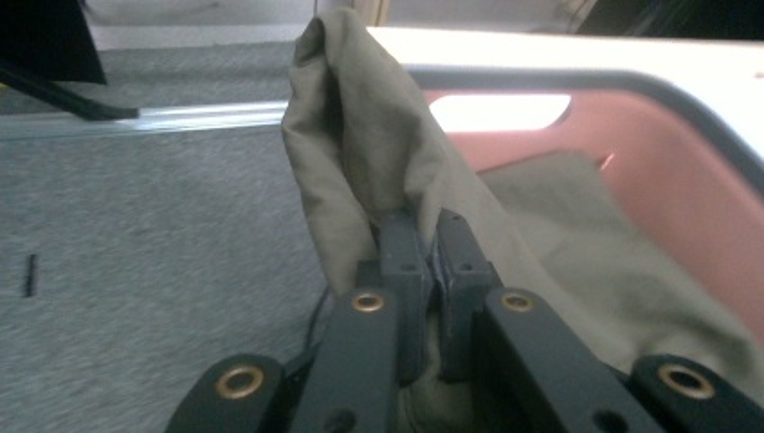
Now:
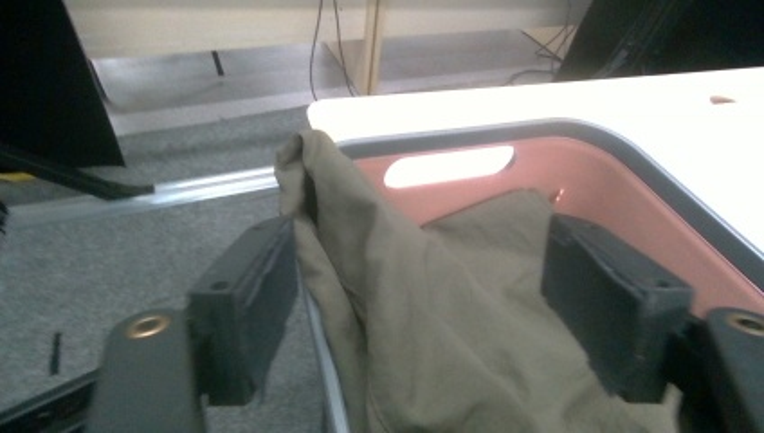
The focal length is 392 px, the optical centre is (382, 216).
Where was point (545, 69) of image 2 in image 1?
[562, 28]
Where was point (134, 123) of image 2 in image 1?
[117, 38]
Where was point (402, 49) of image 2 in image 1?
out of view
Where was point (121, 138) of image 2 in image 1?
[103, 52]
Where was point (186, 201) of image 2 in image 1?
[173, 129]
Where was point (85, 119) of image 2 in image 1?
[61, 25]
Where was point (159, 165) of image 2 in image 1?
[145, 87]
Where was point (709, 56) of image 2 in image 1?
[737, 32]
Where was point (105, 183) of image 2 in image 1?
[84, 101]
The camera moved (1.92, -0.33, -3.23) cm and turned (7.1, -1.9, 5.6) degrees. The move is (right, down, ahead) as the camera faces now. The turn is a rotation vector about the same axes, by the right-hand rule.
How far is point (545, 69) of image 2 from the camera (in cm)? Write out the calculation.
Same point in image 1: (562, 28)
Lens distortion: small
Corrected for the turn = (562, 28) rotated by (-7.1, 1.9, -5.6) degrees = (552, 66)
Parallax in x = 552 - 545 = 7 px, too small to triangulate
Depth ≈ 195.5 cm
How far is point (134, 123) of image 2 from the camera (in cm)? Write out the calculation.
Same point in image 1: (117, 38)
Lens distortion: small
Corrected for the turn = (117, 38) rotated by (-7.1, 1.9, -5.6) degrees = (133, 121)
Parallax in y = 121 - 123 = -2 px, too small to triangulate
Depth ≈ 130.1 cm
